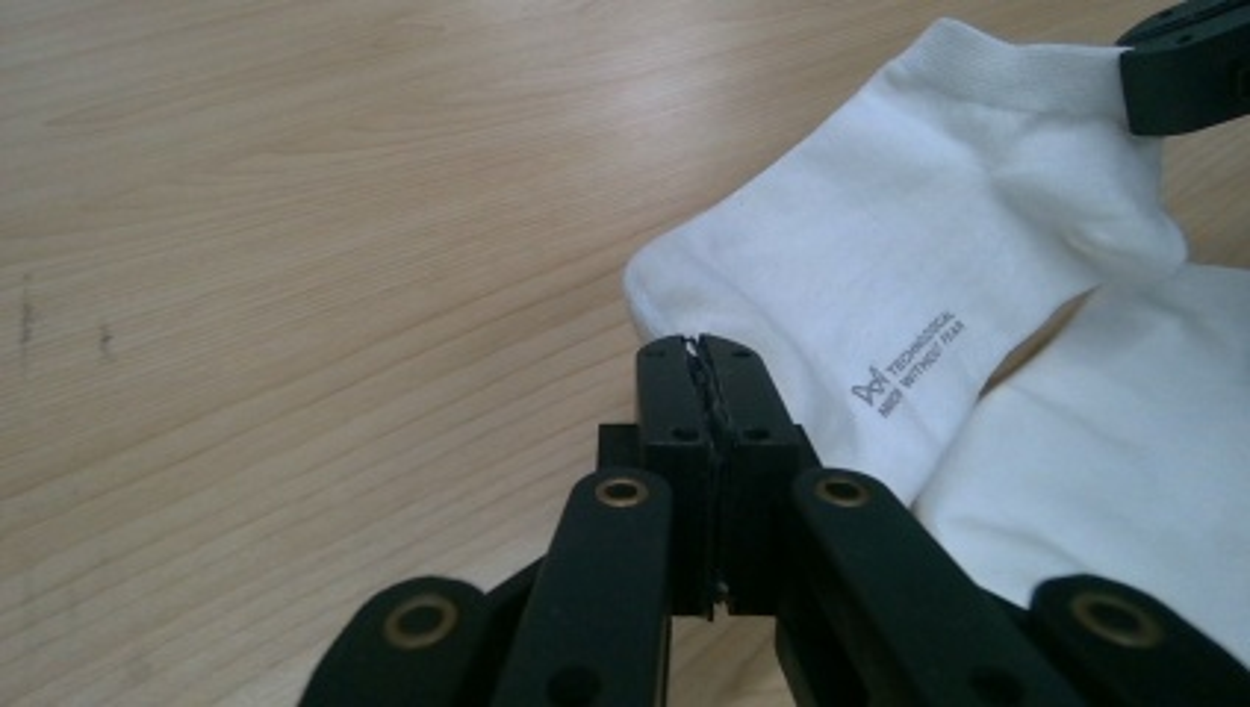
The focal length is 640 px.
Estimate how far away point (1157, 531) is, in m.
0.163
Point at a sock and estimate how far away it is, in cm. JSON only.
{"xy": [962, 201], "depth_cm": 16.4}
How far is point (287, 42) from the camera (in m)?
0.277
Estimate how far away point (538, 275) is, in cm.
20.9
